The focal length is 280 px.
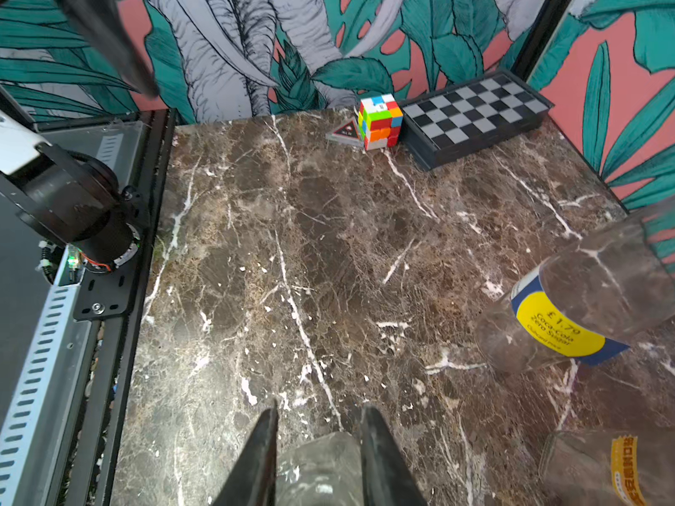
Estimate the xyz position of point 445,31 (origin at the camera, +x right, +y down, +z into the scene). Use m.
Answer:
(0.199, -0.385, 0.556)

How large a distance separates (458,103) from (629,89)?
0.234m

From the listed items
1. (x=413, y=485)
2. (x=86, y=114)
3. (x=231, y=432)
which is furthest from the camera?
(x=86, y=114)

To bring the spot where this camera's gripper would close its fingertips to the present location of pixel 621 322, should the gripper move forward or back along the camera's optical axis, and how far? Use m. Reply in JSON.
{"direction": "forward", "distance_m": 0.112}

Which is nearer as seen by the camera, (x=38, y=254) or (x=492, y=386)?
(x=492, y=386)

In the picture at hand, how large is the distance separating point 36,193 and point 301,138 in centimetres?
37.6

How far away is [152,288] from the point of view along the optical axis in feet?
1.199

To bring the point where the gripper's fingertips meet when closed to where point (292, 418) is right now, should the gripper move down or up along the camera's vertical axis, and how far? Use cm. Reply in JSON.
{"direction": "down", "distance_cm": 11.4}

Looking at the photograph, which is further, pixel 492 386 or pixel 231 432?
pixel 492 386

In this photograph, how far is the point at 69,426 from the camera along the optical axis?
282 mm

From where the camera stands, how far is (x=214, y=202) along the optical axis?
44.3cm

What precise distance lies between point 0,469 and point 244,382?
0.255 m

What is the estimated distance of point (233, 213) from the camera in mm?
434

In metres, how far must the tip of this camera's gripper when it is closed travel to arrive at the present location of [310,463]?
0.231

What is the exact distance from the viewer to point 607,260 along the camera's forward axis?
0.664 ft

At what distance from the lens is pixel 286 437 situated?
0.290 meters

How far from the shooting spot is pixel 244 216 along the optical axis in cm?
43.1

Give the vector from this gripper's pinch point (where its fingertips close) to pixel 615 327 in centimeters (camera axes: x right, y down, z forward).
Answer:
(19.7, -0.5, 11.6)

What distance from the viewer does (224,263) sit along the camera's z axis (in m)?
0.389

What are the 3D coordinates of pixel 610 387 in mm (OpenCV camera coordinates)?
(300, 139, 333)

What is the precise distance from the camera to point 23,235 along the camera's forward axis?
398 mm

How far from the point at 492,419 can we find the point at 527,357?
0.078m

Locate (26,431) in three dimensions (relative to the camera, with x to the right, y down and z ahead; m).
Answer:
(-0.337, 0.180, 0.276)

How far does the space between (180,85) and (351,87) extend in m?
0.338

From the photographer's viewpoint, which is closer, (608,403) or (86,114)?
(608,403)

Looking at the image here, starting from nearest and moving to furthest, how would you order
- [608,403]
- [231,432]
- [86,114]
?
[231,432] → [608,403] → [86,114]

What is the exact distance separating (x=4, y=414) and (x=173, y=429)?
0.194m
